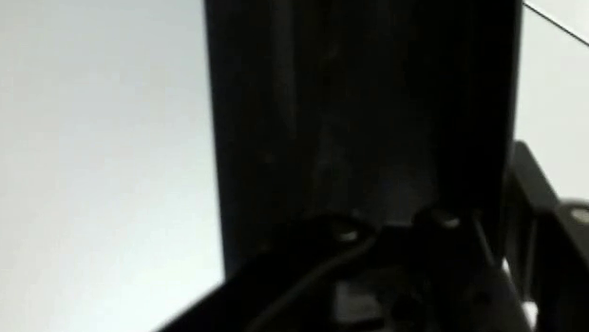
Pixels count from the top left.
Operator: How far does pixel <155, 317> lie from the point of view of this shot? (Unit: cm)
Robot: 74 cm
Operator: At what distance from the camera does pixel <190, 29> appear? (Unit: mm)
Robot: 649 mm
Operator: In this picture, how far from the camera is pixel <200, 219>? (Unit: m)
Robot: 0.70 m
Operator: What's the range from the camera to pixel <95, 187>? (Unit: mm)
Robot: 700 mm
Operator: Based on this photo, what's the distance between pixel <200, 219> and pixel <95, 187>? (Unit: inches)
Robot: 4 in
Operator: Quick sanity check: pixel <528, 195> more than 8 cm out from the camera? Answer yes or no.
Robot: yes
